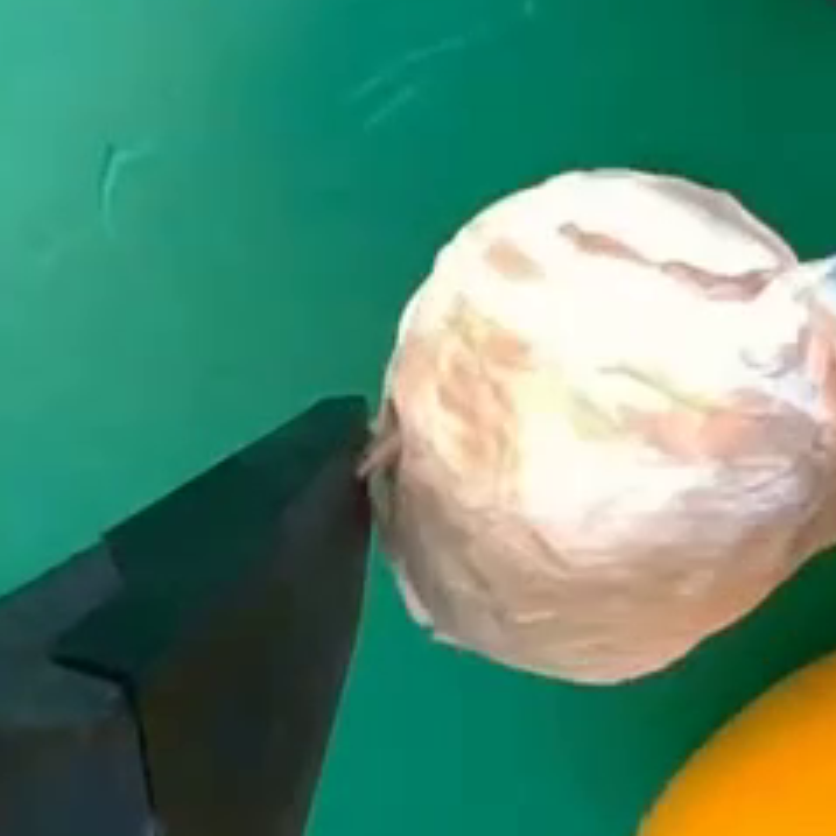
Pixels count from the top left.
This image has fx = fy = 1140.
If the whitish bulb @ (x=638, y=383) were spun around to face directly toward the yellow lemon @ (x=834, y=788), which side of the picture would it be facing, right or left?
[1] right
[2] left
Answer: [1]
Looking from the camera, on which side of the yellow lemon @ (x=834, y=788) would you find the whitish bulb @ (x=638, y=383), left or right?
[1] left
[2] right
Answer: [1]
